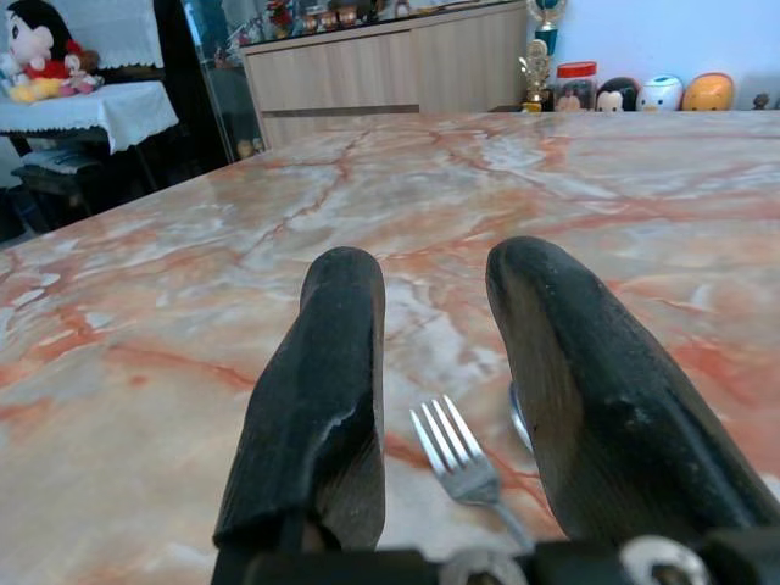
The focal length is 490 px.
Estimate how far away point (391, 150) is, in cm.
73.3
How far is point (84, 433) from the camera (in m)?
0.271
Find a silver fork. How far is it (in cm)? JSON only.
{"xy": [460, 455], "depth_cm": 21.9}
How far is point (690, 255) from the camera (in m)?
0.350
